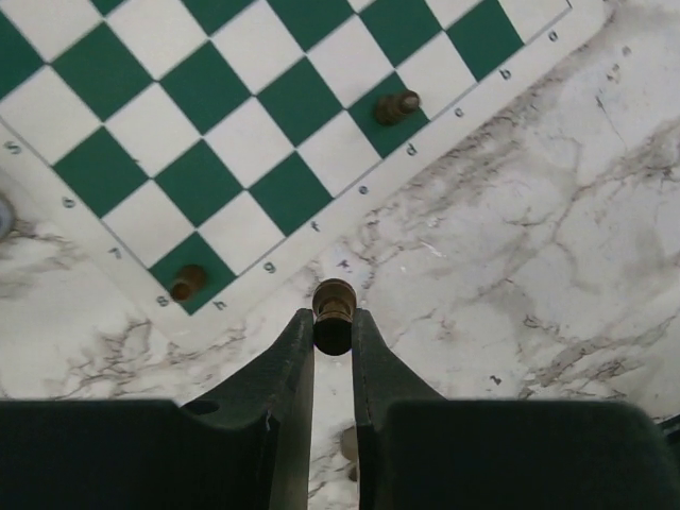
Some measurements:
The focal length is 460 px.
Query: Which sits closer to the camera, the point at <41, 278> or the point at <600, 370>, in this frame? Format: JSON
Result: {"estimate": "point at <41, 278>"}
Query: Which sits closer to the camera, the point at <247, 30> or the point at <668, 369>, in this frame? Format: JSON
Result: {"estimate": "point at <247, 30>"}
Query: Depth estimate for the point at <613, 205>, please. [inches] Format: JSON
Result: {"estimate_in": 11.9}
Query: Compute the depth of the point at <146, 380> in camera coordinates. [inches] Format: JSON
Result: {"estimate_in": 11.2}
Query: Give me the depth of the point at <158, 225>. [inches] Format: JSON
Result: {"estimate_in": 10.5}
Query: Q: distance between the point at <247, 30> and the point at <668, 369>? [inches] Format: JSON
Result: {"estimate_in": 14.7}
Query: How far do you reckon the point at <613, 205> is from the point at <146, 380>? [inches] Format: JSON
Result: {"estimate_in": 12.8}
